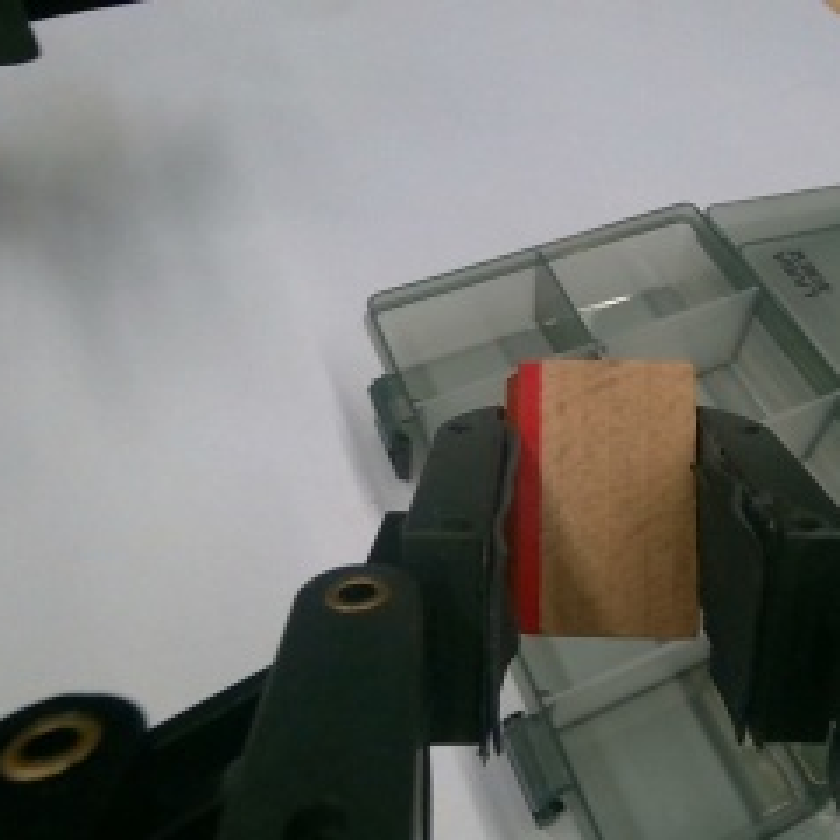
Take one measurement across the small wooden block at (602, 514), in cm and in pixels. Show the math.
Real size ~ 3.2 cm
Endpoints: (602, 362), (602, 635)
Size in pixels = 635 - 362 = 273 px
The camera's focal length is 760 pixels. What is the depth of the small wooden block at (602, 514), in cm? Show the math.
Distance from the camera = focal length * real size / size in pixels = 760 * 3.2 / 273 = 8.9 cm
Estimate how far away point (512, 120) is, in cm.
38.1
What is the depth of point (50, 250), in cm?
32.7
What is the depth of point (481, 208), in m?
0.346
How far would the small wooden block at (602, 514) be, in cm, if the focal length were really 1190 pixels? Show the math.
Distance from the camera = focal length * real size / size in pixels = 1190 * 3.2 / 273 = 13.9 cm
